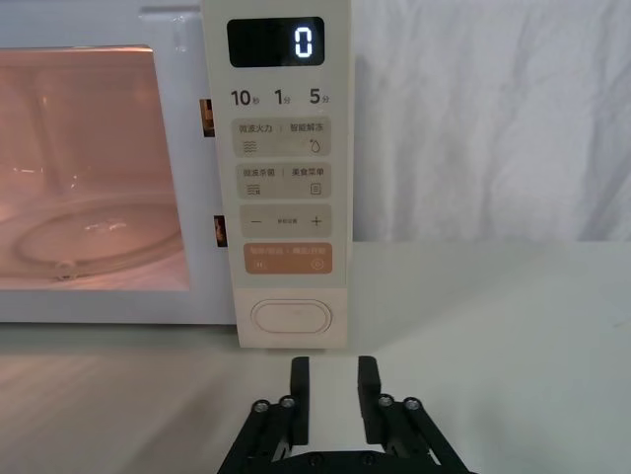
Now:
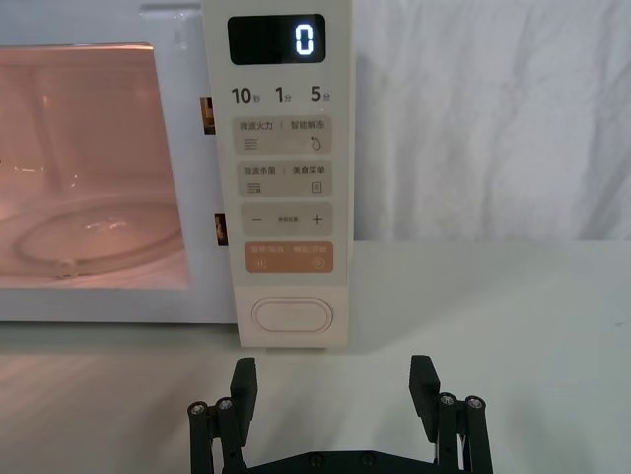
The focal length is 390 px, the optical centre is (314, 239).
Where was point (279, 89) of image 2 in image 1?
[278, 91]
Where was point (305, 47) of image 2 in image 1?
[304, 50]
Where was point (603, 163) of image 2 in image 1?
[602, 164]
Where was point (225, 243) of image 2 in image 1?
[224, 244]
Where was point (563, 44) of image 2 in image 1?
[562, 46]
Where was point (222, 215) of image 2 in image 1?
[221, 217]
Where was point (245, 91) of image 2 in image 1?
[244, 93]
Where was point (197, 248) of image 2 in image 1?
[197, 249]
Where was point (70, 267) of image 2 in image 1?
[70, 268]
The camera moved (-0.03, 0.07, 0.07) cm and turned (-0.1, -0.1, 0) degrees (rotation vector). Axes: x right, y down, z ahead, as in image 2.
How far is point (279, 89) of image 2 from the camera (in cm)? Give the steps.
Match in image 1: (278, 91)
Lens distortion: small
Corrected for the turn = (278, 91) rotated by (0.1, 0.1, 0) degrees = (279, 90)
Shift in y = 90 - 89 = 1 px, too small to triangulate
Estimated depth ≈ 21.8 cm
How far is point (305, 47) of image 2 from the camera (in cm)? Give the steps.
Match in image 1: (304, 50)
Lens distortion: small
Corrected for the turn = (304, 50) rotated by (0.1, 0.1, 0) degrees = (305, 49)
Shift in y = 49 - 47 = 2 px, too small to triangulate
Estimated depth ≈ 21.0 cm
